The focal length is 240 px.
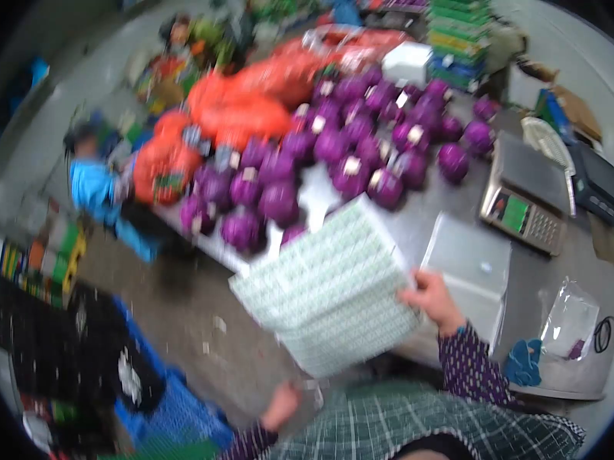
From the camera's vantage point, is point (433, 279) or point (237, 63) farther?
point (237, 63)

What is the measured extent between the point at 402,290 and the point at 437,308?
0.068 metres

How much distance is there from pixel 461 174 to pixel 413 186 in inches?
7.12

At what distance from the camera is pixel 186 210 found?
769mm

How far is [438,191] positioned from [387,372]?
1080 millimetres

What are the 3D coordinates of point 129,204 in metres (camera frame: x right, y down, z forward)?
(-1.010, -0.136, 1.053)

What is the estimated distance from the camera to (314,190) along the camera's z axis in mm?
813

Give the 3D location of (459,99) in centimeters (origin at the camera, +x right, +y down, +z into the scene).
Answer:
(122.9, -105.4, 139.2)

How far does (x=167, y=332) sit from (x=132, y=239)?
0.955m

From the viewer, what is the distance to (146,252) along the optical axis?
1.187m

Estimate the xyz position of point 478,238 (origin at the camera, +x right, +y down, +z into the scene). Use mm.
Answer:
(517, 30, 574)

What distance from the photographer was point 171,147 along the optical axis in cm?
91.2

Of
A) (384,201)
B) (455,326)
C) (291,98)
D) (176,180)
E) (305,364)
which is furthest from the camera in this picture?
(291,98)

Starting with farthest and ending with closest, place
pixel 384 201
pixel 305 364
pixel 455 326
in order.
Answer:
pixel 384 201 > pixel 305 364 > pixel 455 326

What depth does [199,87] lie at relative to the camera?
106.1 centimetres

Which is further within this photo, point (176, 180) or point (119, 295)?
point (119, 295)

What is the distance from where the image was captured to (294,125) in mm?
870

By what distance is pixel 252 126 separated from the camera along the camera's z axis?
867 mm

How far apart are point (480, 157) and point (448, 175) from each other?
9.45 inches

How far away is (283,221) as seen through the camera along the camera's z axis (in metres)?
0.710

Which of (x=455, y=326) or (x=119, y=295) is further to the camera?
(x=119, y=295)

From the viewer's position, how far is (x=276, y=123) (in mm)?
877

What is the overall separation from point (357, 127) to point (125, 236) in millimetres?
1399
